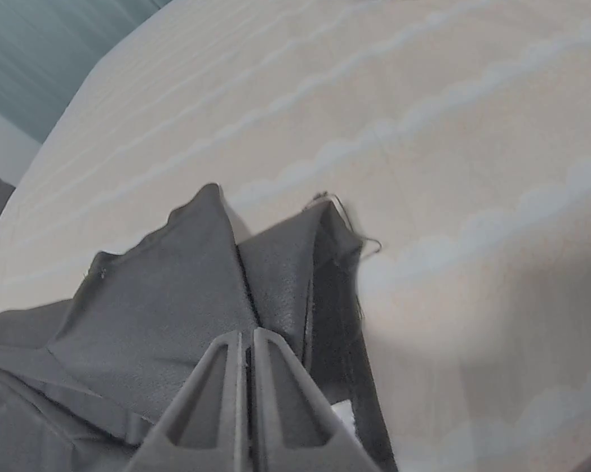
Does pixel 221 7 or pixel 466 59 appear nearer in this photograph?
pixel 466 59

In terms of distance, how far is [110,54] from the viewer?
92.3 centimetres

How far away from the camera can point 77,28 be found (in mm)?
1101

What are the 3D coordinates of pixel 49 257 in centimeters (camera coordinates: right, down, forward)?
(-31.5, 4.1, 30.1)

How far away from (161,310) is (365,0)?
315mm

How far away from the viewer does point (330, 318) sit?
12.2cm

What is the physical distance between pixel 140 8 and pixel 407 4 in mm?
1568

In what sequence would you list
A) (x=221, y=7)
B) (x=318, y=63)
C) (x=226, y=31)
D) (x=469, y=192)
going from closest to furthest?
(x=469, y=192) < (x=318, y=63) < (x=226, y=31) < (x=221, y=7)

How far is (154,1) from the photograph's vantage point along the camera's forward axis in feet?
3.47

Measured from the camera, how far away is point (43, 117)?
166.3 centimetres

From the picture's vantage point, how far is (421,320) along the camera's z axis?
118mm

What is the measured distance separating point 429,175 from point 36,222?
1.878 ft

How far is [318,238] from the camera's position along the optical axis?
0.441 ft

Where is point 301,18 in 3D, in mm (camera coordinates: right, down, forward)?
(15, -231, 263)

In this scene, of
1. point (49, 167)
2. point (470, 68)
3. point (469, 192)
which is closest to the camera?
point (469, 192)

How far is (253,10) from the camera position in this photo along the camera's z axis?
341mm

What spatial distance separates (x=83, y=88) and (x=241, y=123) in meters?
1.10

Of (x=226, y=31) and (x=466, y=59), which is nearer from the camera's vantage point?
(x=466, y=59)

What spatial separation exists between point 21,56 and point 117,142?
79.95 inches

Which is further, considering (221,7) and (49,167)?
(49,167)

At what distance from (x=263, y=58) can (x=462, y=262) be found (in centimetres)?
25.5

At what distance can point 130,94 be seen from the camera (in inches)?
16.69

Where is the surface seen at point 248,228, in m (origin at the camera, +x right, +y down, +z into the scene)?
(-0.028, -0.004, 0.176)
